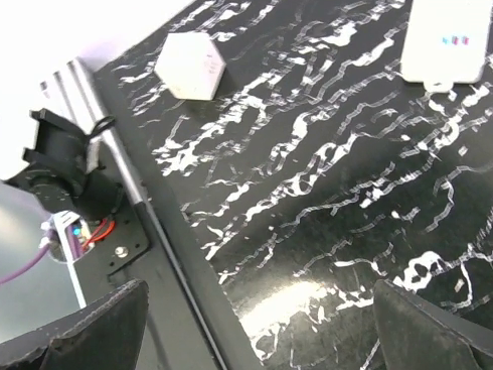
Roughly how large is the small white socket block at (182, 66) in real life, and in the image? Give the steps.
Physical size ≈ 9.4 cm
Opposite edges: (155, 66), (224, 66)
Size in the image = 224 − 155 = 69 px
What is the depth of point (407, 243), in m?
0.389
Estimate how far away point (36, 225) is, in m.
0.564
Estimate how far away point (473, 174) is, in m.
0.390
